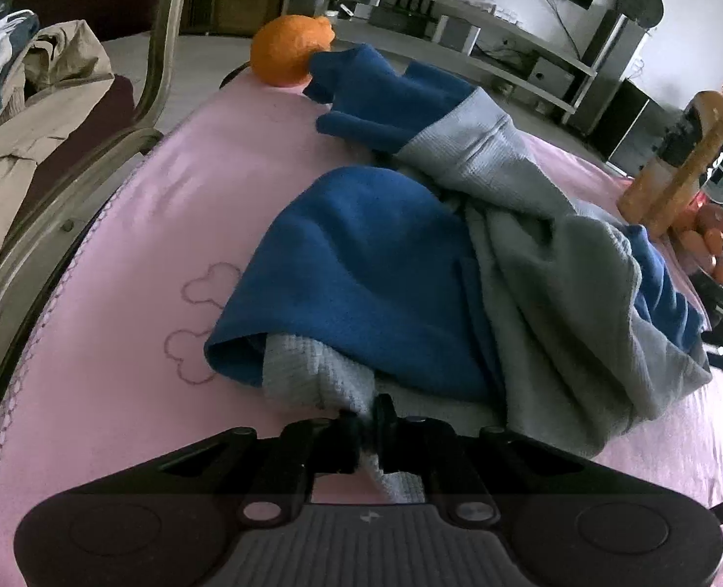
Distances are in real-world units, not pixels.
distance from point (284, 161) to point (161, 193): 10.5 centimeters
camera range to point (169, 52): 28.5 centimeters
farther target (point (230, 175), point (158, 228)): point (230, 175)
